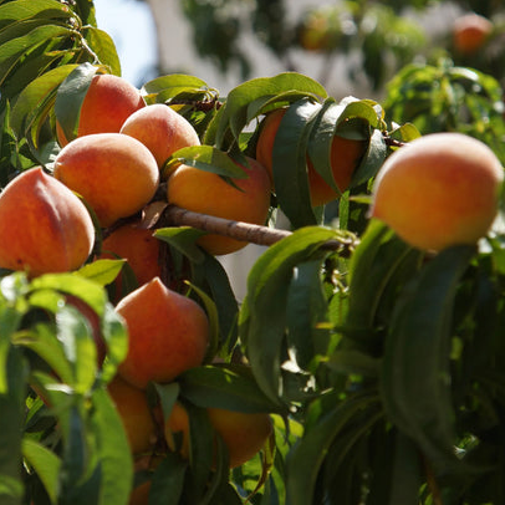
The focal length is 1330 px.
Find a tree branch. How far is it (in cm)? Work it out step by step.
Position in the image: (224, 227)
Edges: (163, 213), (289, 235)
Apparent span = sqrt((289 - 163)^2 + (235 - 213)^2) = 128 px
Physical span: about 8.6 cm
Distance from the camera = focal length * physical span / apparent span = 1330 * 8.6 / 128 = 89.4 cm
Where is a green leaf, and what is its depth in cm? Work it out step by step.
Position in the image: (426, 356)
Edges: (438, 254), (438, 468)
Apparent span = 468 - 254 = 214 px
Physical span: about 11.7 cm
Distance from the camera = focal length * physical span / apparent span = 1330 * 11.7 / 214 = 72.7 cm
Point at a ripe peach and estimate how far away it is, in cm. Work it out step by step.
Position in the image: (439, 190)
Edges: (371, 210), (503, 173)
Apparent span = sqrt((503 - 371)^2 + (210 - 173)^2) = 137 px
Physical span: about 7.9 cm
Distance from the camera = focal length * physical span / apparent span = 1330 * 7.9 / 137 = 76.7 cm
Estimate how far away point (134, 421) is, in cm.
87.0
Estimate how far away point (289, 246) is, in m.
0.831
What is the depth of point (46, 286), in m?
0.724
